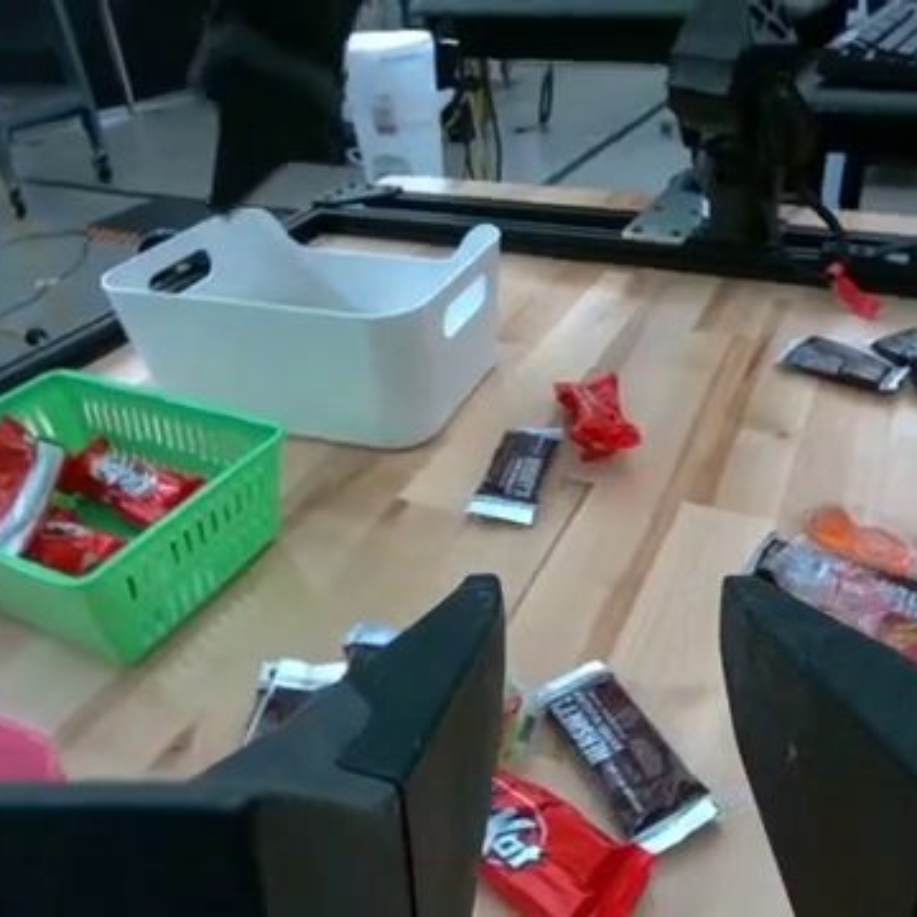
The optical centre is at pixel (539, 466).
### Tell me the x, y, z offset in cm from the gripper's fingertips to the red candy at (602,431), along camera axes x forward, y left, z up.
(30.0, -2.1, 3.6)

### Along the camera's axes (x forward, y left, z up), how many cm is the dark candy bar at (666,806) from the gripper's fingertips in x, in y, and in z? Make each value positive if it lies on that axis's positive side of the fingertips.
(14.3, -2.9, -8.6)

